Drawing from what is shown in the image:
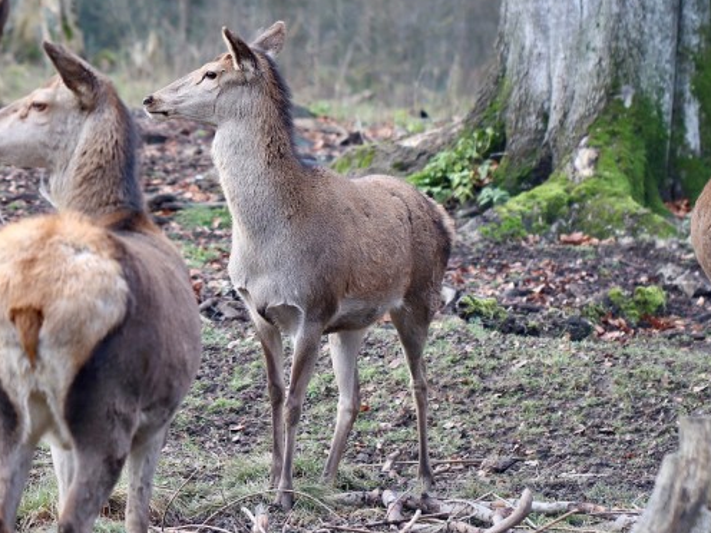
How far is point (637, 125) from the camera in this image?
2289 centimetres

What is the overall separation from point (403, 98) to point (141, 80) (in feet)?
14.0

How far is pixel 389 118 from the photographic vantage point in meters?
37.1

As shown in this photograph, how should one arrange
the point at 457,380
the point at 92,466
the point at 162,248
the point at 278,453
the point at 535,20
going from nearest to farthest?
the point at 92,466 → the point at 162,248 → the point at 278,453 → the point at 457,380 → the point at 535,20

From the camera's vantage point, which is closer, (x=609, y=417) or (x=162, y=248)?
(x=162, y=248)

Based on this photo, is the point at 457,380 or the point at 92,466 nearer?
the point at 92,466

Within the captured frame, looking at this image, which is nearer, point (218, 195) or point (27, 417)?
point (27, 417)

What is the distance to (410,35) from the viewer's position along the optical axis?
54.8 m

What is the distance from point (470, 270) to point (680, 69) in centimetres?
351

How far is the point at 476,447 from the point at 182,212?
8801 millimetres

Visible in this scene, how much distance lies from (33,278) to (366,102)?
1403 inches

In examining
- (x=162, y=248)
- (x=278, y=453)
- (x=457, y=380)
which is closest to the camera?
(x=162, y=248)

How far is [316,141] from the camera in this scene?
3063 cm

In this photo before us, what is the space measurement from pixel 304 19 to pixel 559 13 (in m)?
32.8

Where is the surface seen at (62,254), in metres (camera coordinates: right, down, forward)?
(-0.86, -0.04, 8.45)

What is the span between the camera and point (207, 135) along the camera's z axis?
31.8 m

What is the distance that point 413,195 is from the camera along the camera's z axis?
15.6 meters

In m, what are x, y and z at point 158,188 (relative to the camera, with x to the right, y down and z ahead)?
(-1.76, -0.70, 25.88)

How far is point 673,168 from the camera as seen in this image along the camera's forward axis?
77.7ft

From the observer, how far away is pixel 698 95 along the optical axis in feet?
77.5

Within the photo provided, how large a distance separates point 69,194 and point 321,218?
11.5ft

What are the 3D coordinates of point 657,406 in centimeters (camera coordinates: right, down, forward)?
(169, 78, 1622)

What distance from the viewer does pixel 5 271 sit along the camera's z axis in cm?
838
